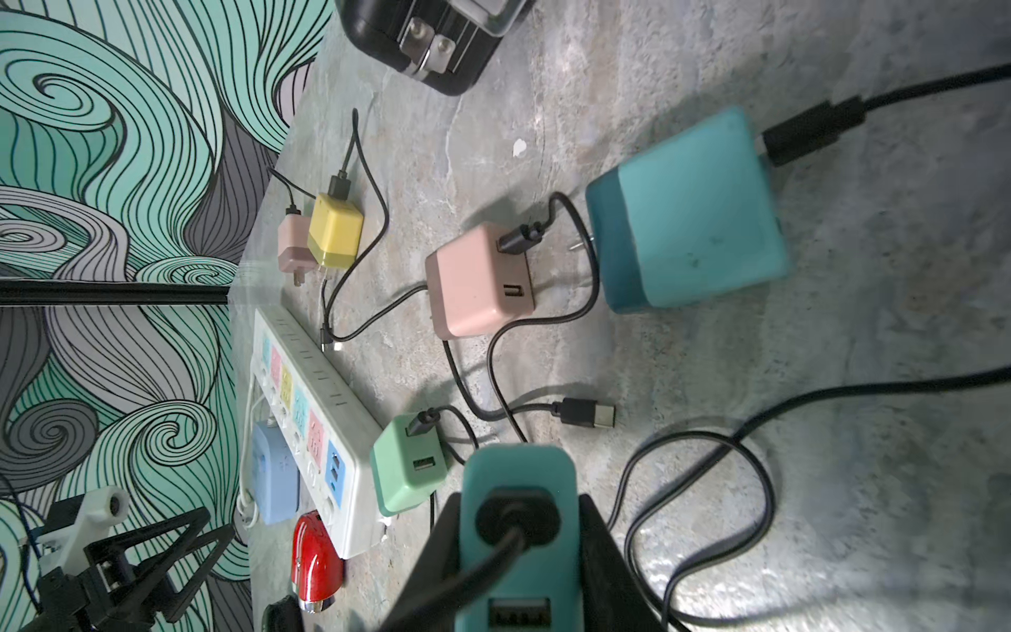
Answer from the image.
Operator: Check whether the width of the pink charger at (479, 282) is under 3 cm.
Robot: no
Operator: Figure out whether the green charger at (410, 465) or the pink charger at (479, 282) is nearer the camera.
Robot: pink charger
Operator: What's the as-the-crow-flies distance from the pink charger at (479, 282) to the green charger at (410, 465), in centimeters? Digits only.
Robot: 10.5
